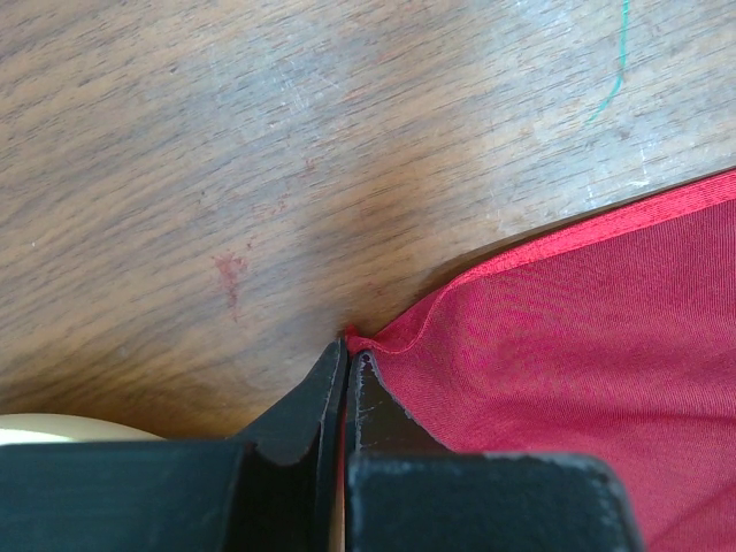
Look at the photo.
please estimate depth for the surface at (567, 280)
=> 133 millimetres
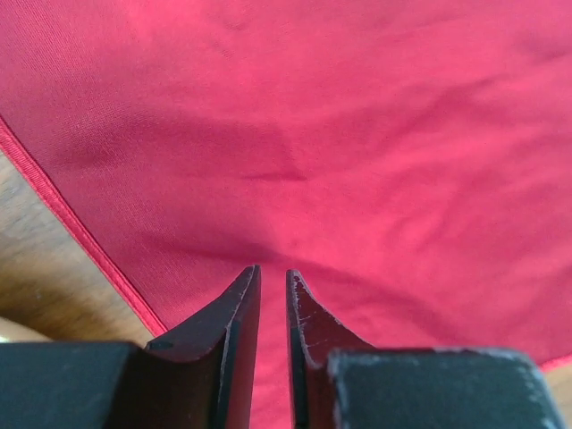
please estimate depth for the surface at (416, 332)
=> 215 millimetres
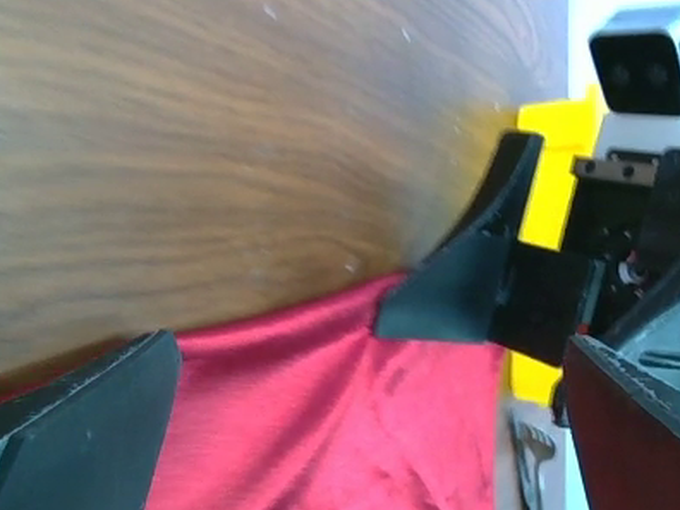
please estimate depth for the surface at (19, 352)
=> 128 millimetres
